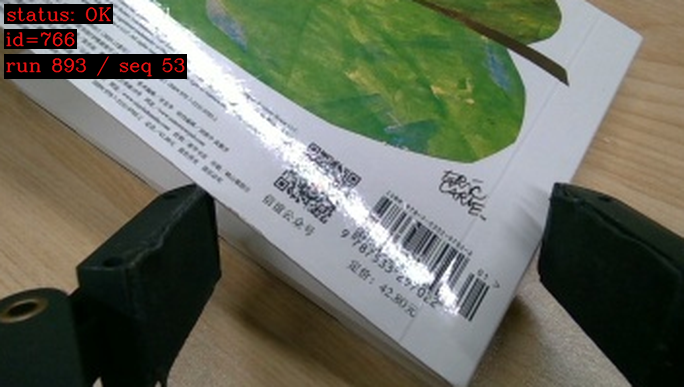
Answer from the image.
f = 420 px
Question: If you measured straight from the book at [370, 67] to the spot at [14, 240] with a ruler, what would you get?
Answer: roughly 113 millimeters

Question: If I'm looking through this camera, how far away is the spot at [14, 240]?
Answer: roughly 122 millimeters

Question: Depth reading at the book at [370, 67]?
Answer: roughly 114 millimeters

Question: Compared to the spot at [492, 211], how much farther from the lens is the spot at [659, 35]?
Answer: roughly 62 millimeters

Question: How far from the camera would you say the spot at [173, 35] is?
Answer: roughly 109 millimeters

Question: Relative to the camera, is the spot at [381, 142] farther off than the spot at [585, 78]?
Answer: no

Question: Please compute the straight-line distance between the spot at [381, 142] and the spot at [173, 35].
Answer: roughly 62 millimeters

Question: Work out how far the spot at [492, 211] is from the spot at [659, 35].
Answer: roughly 124 millimeters

